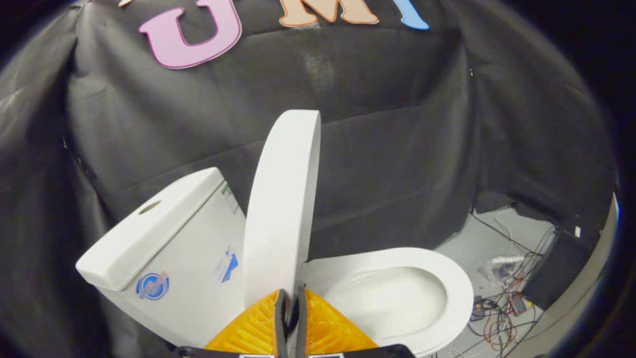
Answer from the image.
the depth at the toilet lid located at (282, 205), in inches?
5.1 inches
What's the range from the camera to the tank located at (161, 246), in inches?
8.7 inches
How far does the seat located at (400, 256) lie from the point of view of this shot, in inches?
17.4 inches
What's the z-distance of the surface at (456, 254) from the camera, in inches?
33.4 inches
